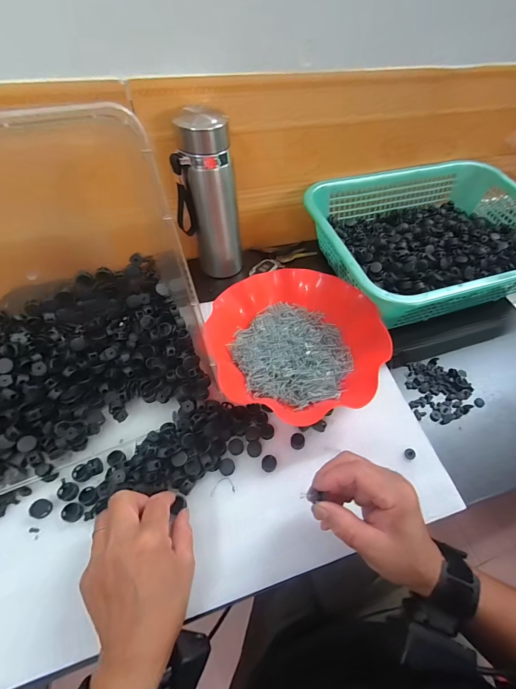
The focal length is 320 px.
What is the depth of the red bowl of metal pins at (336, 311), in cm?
42.6
